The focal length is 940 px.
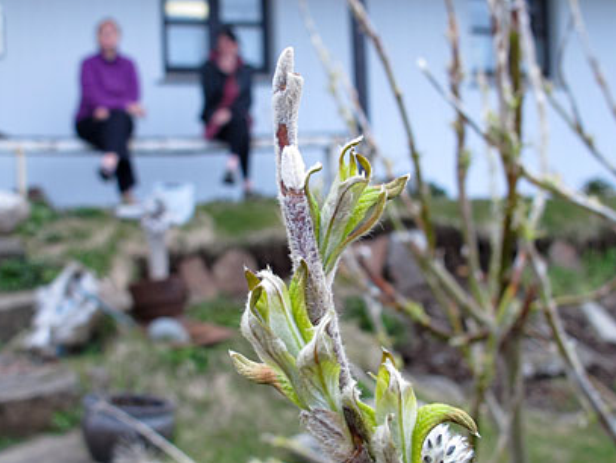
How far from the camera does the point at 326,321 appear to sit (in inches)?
12.2

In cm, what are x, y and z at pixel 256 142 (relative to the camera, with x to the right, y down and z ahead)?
(-46, -79, 841)

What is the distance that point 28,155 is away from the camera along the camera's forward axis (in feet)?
27.5

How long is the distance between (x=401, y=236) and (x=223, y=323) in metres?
4.86

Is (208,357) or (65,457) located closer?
(65,457)

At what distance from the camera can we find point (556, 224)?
27.0ft

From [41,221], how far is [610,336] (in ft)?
14.4

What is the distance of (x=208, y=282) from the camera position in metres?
7.06

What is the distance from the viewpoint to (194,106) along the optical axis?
9280 millimetres

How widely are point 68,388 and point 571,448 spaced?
2654 millimetres

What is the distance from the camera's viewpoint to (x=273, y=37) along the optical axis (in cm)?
959

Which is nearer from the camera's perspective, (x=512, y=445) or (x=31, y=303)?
(x=512, y=445)

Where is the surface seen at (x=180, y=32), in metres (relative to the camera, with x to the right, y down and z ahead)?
(-1.29, -2.02, 9.51)

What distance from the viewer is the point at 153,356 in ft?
17.3

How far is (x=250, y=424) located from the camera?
4.76 meters

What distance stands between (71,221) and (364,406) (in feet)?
23.1

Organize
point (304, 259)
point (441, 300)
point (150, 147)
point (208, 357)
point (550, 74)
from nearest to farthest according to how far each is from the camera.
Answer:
point (304, 259) < point (441, 300) < point (208, 357) < point (150, 147) < point (550, 74)

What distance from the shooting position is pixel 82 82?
796cm

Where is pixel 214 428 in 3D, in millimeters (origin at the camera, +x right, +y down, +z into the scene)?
(-469, 987, 4653)

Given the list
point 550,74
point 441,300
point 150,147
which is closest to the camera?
point 441,300

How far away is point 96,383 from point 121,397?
455mm

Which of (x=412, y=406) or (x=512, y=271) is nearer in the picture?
(x=412, y=406)

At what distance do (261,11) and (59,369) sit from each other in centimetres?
564
